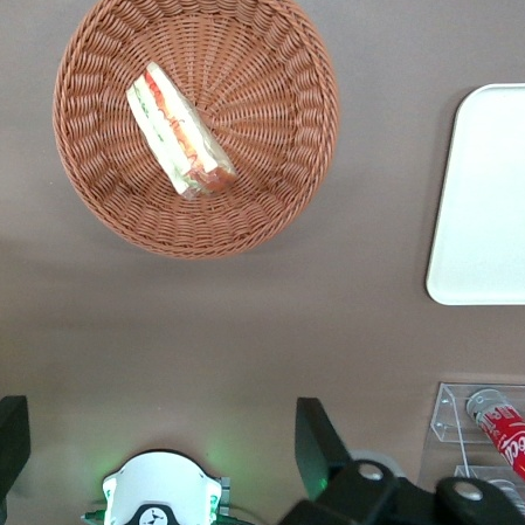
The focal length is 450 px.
To reach the basket at [91, 194], the hand has to go left.
Seen from the wrist camera, the sandwich at [179, 136] sits off the gripper axis vertically, at 4.8 inches up.
Per the wrist feed, pointing the jaws at the basket at [91, 194] needs a move up.
The axial distance from the jaws to the sandwich at [179, 136] is 11.3 inches.
